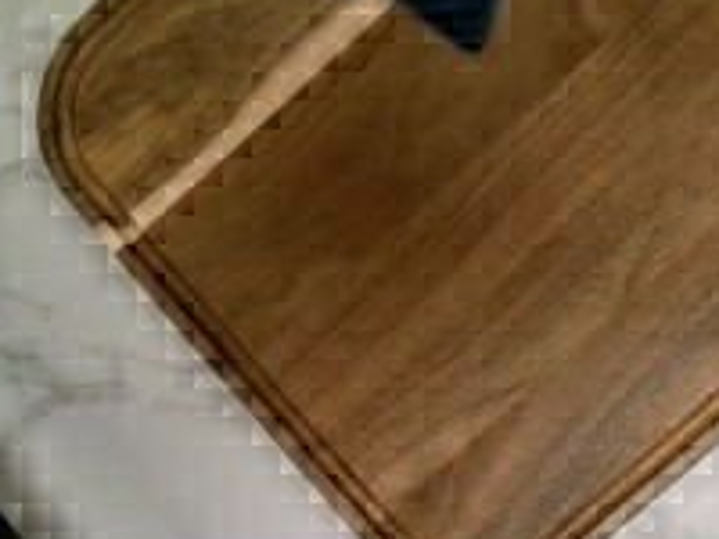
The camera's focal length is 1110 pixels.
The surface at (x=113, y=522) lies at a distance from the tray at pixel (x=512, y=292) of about 20 cm.
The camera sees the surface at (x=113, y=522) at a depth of 48 cm.
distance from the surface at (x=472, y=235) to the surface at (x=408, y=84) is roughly 7 cm
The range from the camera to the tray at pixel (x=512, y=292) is 45 cm.
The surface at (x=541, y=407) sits 44 cm from the camera.
